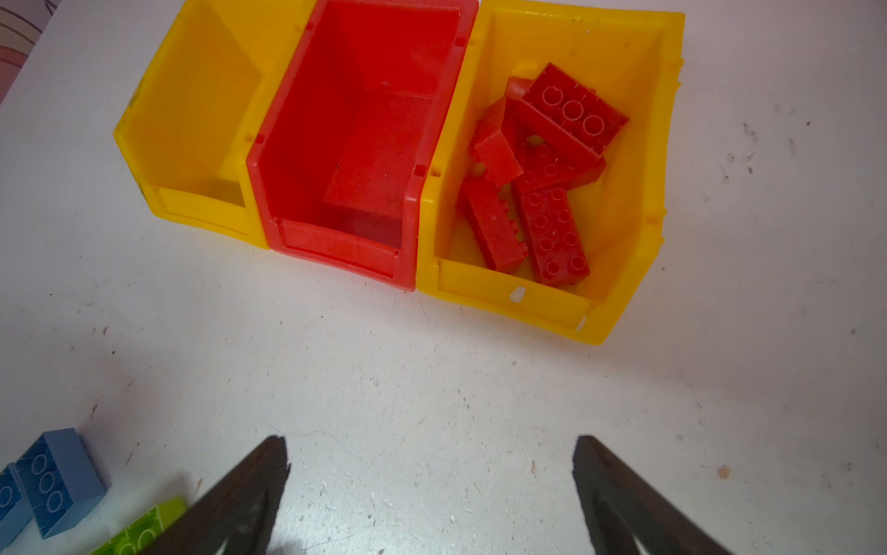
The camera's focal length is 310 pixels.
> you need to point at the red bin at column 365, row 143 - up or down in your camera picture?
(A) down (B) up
(B)
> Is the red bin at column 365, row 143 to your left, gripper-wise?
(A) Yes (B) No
(A)
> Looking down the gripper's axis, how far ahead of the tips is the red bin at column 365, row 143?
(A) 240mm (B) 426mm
(A)
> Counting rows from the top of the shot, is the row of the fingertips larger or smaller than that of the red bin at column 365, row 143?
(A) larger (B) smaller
(A)
